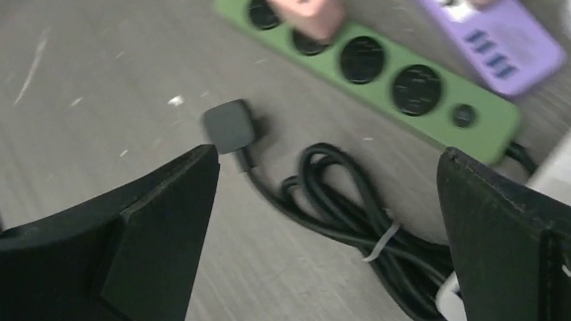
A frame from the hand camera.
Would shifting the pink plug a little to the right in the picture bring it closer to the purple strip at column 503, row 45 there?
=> Yes
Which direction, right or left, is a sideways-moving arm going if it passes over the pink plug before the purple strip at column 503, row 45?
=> Right
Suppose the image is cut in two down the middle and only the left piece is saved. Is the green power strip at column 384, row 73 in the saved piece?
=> No
